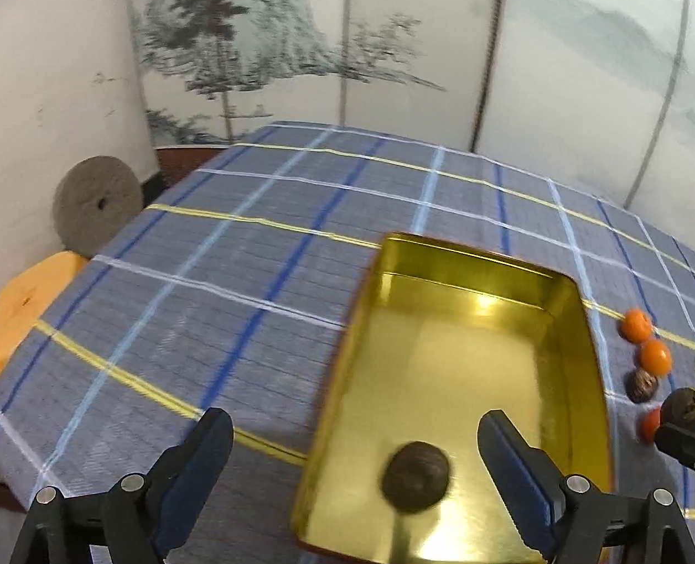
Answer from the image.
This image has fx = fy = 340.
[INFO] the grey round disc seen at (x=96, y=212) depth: 46.0 in.
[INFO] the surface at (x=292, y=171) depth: 18.5 in.
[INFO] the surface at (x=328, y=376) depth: 9.3 in.
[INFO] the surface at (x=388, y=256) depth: 11.4 in.
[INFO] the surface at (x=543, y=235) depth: 15.2 in.
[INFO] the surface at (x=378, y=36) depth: 32.8 in.
